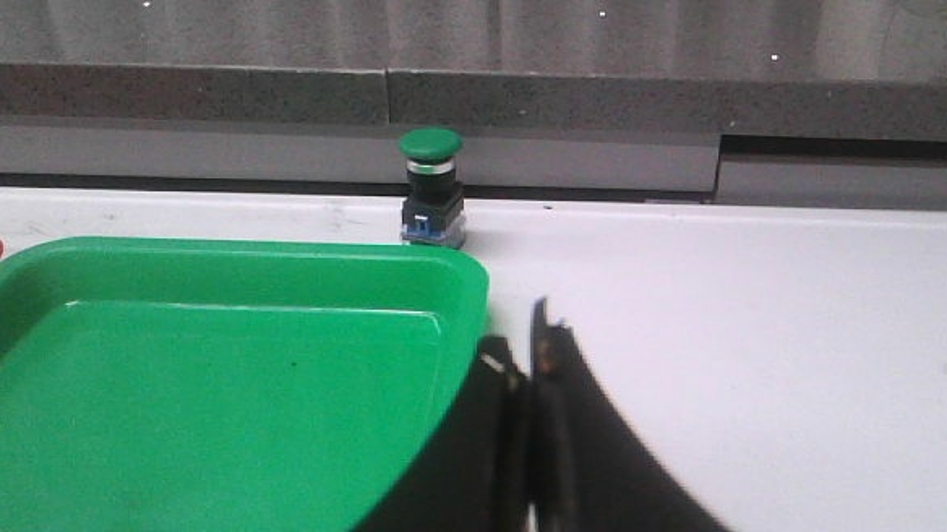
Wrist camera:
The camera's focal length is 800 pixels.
Question: does the green button fall within 530 mm of gripper tips
Format: JSON
Answer: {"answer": true}

Question: Distance, please: fingertips to the green tray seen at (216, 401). Measure in mm. Format: JSON
Answer: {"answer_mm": 299}

